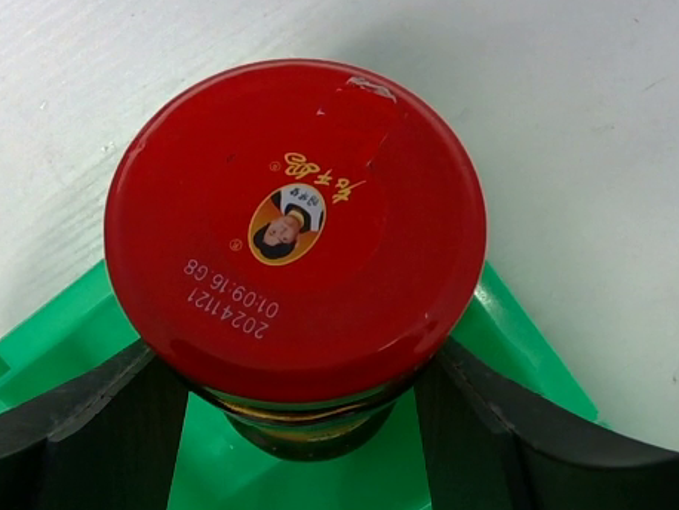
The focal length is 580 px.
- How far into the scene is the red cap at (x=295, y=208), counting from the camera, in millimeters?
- Approximately 98 millimeters.
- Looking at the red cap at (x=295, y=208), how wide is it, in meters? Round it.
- Approximately 0.07 meters.
